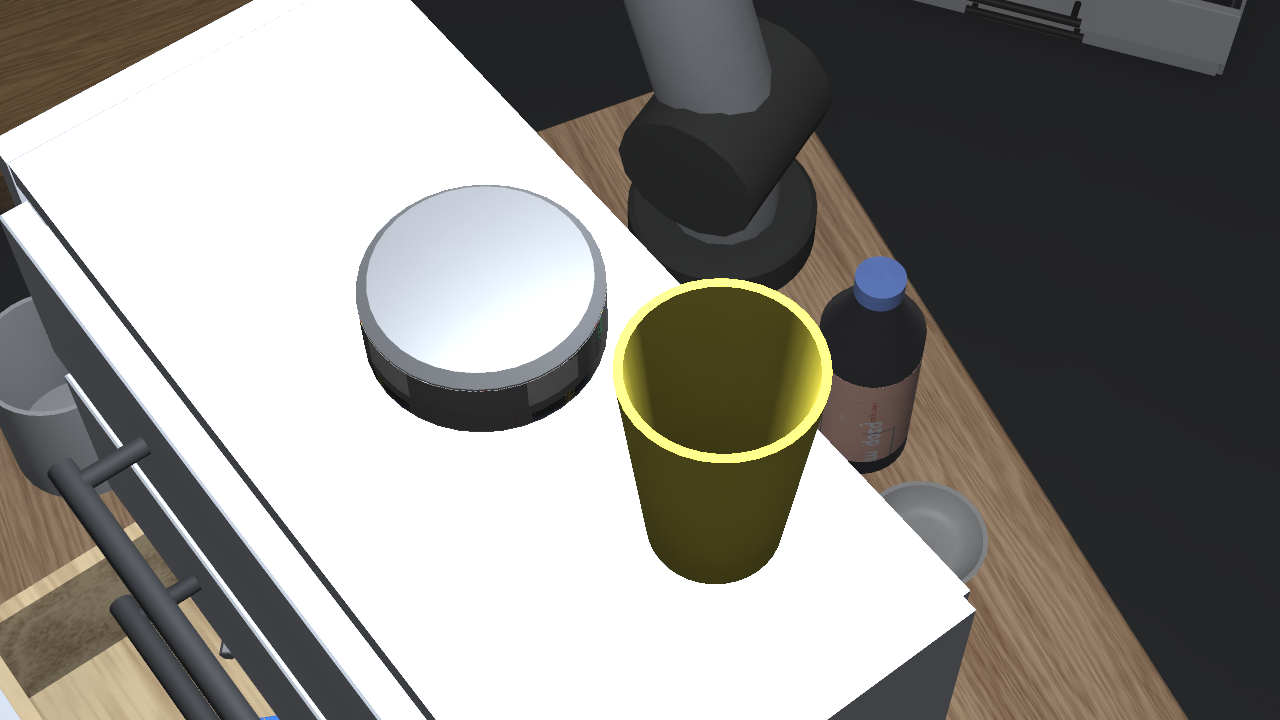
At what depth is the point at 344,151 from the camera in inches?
31.90

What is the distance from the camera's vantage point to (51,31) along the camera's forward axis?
7.263 feet

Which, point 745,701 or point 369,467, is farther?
point 369,467

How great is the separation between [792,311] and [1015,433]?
1873mm

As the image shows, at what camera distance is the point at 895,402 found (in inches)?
51.96

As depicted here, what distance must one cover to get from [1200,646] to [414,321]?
1.779m

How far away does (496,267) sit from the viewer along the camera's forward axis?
738mm

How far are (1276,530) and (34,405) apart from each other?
1.497 meters

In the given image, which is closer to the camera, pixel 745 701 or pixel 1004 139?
pixel 745 701

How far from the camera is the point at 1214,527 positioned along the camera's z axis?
2.420 meters

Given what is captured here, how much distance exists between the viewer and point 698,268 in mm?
1429

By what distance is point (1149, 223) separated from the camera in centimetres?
264.9

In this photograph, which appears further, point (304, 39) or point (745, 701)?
point (304, 39)

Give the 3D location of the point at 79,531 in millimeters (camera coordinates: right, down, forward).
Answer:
(-350, 107, 1363)

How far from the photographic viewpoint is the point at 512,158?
0.808 metres

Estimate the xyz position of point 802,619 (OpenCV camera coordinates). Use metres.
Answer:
(0.052, 0.084, 0.704)

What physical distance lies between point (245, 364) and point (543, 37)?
6.885ft
